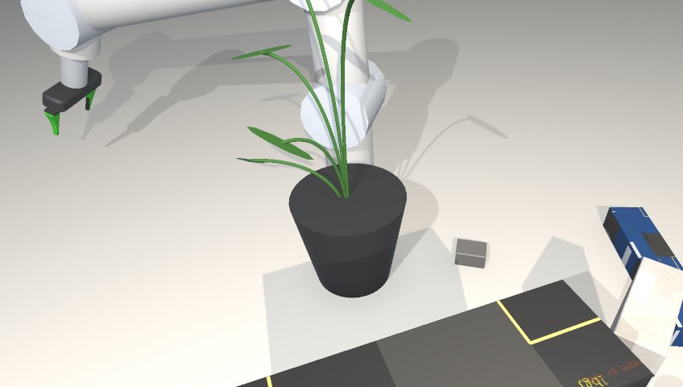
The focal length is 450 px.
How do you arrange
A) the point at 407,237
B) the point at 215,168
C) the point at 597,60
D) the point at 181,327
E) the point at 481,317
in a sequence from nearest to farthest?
the point at 481,317 → the point at 181,327 → the point at 407,237 → the point at 215,168 → the point at 597,60

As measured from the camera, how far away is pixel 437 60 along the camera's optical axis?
1.227 meters

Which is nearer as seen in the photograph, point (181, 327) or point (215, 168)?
point (181, 327)

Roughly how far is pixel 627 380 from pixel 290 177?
697 mm

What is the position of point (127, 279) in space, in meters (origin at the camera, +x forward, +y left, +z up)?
(0.665, 0.313, -0.126)

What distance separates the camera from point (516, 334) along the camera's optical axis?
204mm

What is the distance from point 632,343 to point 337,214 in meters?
0.312

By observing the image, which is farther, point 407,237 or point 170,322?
point 407,237

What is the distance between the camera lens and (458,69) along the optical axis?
1166 mm

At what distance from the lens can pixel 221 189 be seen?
82.7 cm

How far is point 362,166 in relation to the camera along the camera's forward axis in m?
0.615

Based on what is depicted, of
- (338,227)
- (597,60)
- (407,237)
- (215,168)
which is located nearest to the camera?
(338,227)

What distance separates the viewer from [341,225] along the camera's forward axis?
0.523 m

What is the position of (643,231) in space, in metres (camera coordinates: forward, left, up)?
(0.611, -0.406, -0.052)

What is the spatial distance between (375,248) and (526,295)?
0.322 m

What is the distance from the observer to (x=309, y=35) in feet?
1.893

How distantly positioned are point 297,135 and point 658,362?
75.3cm

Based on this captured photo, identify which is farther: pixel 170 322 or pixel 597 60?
pixel 597 60

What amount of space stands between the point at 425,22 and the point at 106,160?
1.059 metres

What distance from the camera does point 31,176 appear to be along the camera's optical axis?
0.912 m

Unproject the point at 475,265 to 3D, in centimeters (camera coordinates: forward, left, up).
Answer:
(62.8, -18.6, -10.0)

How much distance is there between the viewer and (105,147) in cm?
98.1

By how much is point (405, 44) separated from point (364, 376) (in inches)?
49.90
